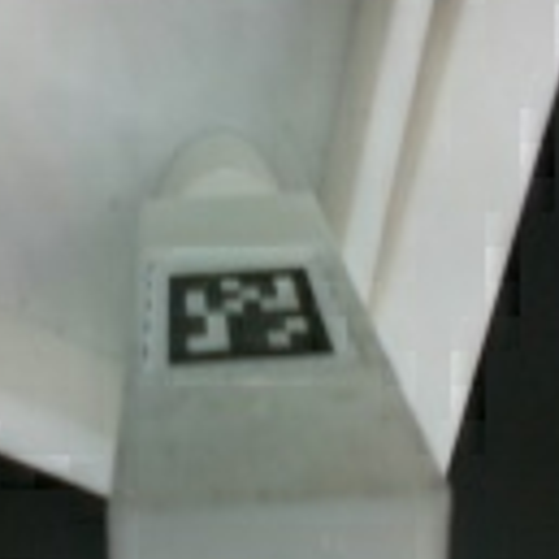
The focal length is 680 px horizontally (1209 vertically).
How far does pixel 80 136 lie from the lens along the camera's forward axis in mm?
145

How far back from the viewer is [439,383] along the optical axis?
0.446 ft

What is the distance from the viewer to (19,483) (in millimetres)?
156

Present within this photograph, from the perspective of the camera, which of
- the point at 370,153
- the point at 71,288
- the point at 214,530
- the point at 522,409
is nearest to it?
the point at 214,530

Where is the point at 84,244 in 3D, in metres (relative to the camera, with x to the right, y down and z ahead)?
(-0.043, -0.004, 0.149)

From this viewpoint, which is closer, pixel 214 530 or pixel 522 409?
pixel 214 530

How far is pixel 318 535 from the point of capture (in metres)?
0.06

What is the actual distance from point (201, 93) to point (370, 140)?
0.04 m

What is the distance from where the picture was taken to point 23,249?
0.15 meters

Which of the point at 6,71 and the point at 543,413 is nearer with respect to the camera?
the point at 6,71

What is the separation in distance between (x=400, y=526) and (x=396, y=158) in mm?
70

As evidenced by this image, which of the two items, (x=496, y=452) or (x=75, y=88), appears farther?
(x=496, y=452)

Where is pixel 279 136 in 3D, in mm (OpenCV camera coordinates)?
(0, -18, 152)

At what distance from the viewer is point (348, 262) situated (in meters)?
0.13

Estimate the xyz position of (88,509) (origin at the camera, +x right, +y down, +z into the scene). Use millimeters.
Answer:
(-45, 31, 159)

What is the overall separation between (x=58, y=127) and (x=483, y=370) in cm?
10.4

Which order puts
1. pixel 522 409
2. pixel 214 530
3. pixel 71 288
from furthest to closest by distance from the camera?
pixel 522 409
pixel 71 288
pixel 214 530

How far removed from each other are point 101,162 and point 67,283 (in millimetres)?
18

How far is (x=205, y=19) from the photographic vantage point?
0.478ft

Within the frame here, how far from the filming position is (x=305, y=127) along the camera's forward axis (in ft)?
0.50

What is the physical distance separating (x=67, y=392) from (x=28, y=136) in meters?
0.03

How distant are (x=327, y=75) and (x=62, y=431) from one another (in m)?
0.07

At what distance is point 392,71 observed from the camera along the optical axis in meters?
0.13
